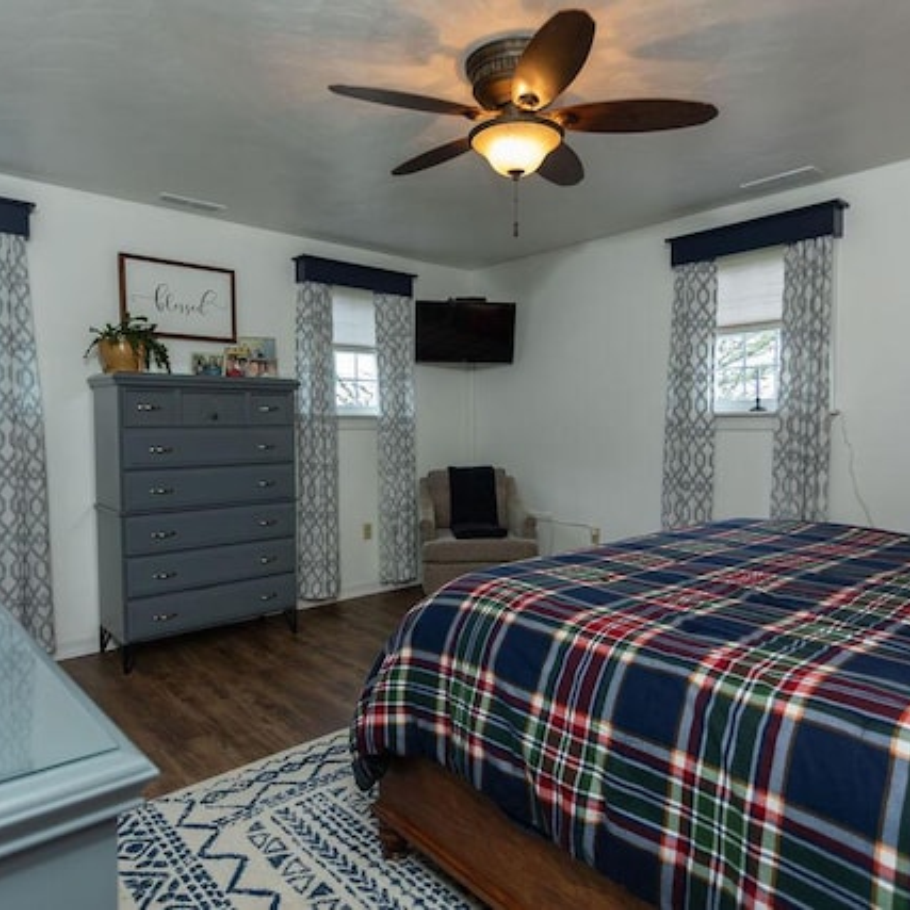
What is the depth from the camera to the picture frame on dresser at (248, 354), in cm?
417.6
